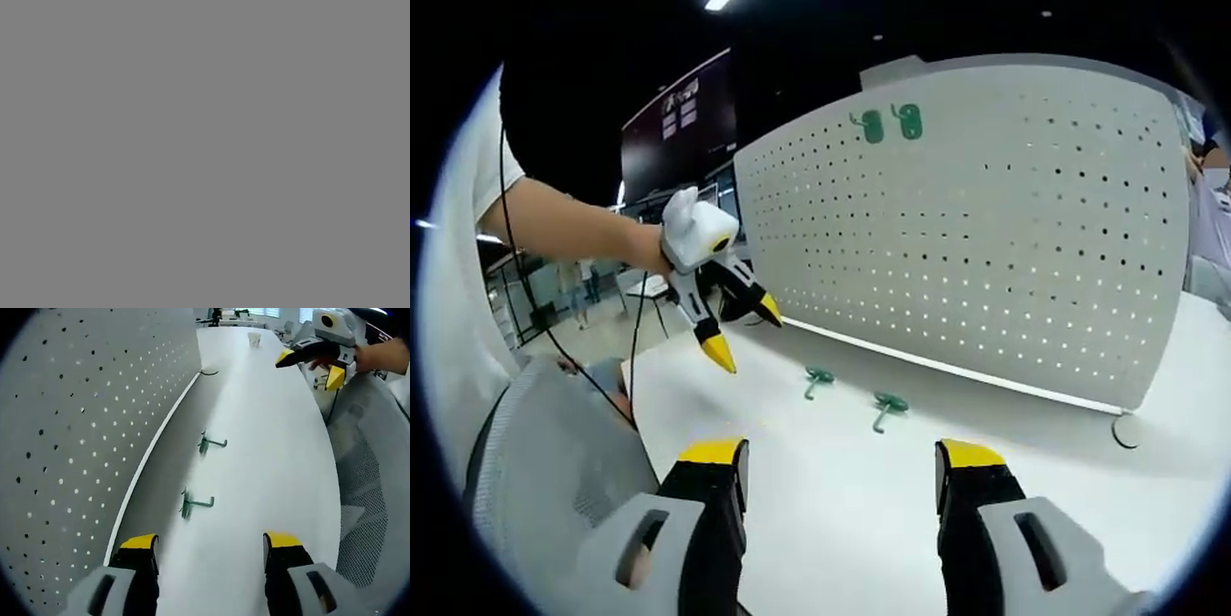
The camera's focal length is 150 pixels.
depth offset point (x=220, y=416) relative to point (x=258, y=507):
0.105 m
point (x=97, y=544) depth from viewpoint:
0.152 m
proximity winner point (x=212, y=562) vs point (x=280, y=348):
Point (x=212, y=562)
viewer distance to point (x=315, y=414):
0.272 m
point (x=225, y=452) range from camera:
0.247 m
